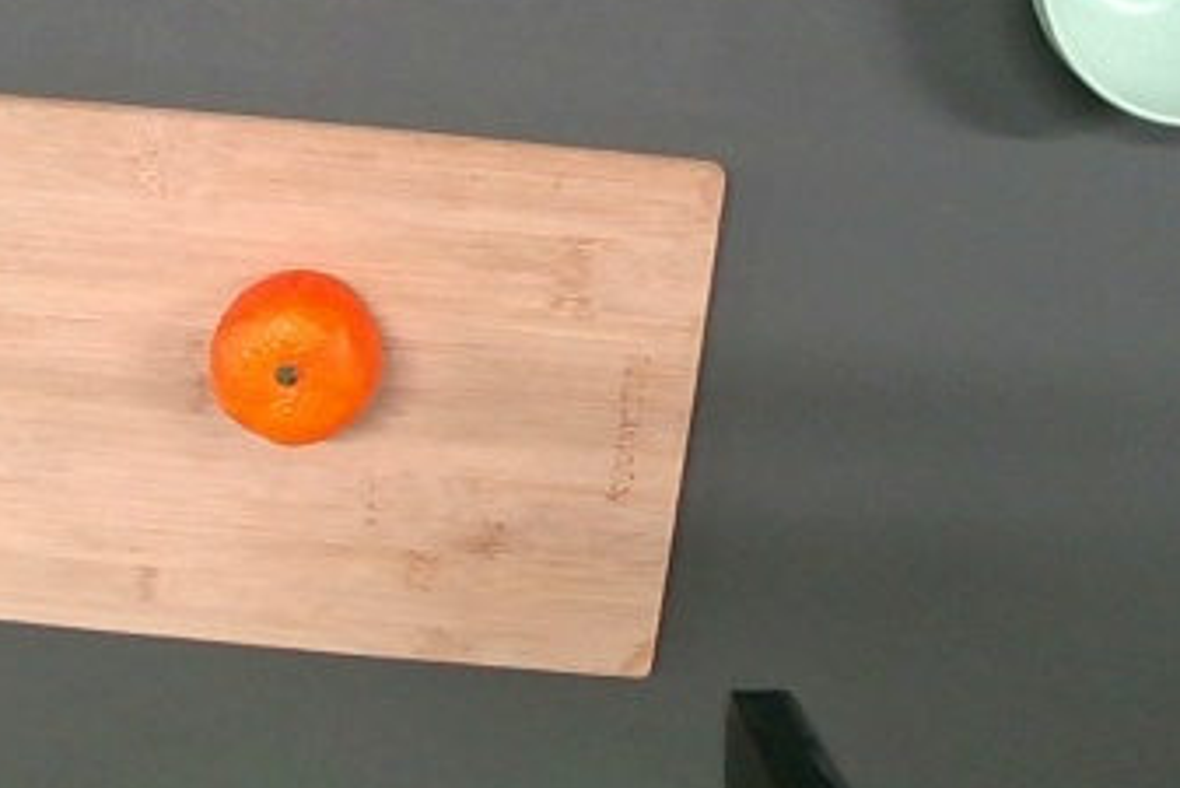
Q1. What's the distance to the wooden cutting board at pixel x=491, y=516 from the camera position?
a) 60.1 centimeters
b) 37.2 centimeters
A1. a

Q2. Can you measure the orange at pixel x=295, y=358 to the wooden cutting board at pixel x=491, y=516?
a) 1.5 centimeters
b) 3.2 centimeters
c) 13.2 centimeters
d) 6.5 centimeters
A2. c

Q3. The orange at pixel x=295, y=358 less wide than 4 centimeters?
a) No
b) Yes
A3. a

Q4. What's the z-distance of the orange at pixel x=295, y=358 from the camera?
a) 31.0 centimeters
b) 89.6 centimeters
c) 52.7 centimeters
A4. c

